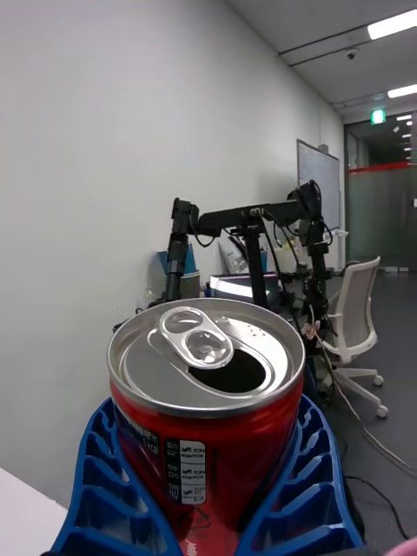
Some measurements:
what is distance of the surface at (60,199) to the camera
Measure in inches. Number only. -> 54
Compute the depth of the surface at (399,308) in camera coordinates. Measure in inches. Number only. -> 159
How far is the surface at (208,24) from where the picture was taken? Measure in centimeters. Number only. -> 232
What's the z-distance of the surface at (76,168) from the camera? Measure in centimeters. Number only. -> 143
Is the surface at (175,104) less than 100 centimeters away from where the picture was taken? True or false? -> false
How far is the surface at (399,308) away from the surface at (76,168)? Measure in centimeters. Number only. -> 397
